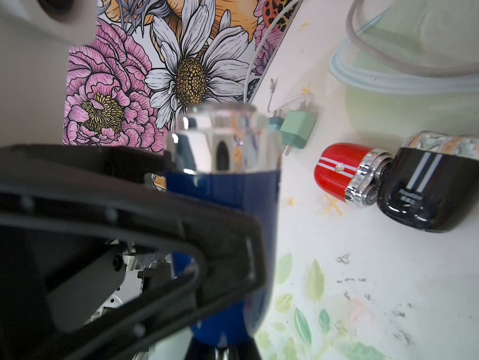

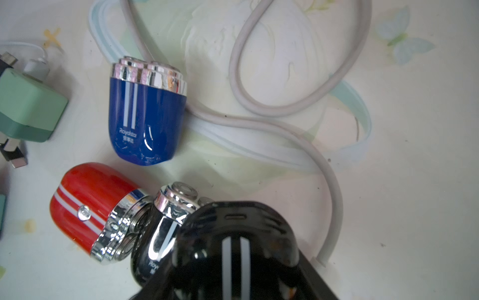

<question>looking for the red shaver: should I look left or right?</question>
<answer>Left.</answer>
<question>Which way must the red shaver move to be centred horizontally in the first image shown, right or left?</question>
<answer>Left.</answer>
